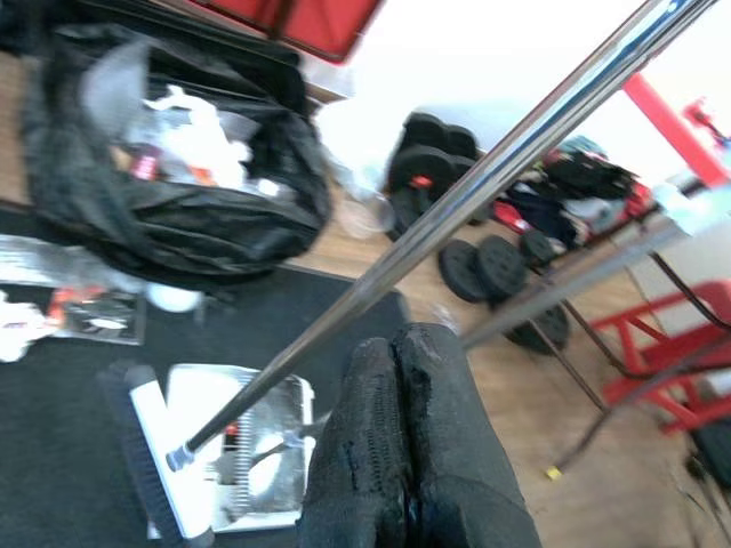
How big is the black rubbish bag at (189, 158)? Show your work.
Physical span ≈ 45.1 cm
Endpoints: (24, 140), (323, 174)
Span in pixels = √((323 − 24)² + (174 − 140)²) = 301 px
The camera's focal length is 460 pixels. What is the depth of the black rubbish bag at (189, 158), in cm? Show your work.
Distance = focal length × physical span ÷ span in pixels = 460 × 45.1 ÷ 301 = 68.9 cm
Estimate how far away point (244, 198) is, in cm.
75.7
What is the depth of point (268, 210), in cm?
77.3
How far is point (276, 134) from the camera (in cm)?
87.0
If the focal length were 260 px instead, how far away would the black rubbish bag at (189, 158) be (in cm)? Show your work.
Distance = focal length × physical span ÷ span in pixels = 260 × 45.1 ÷ 301 = 39.0 cm
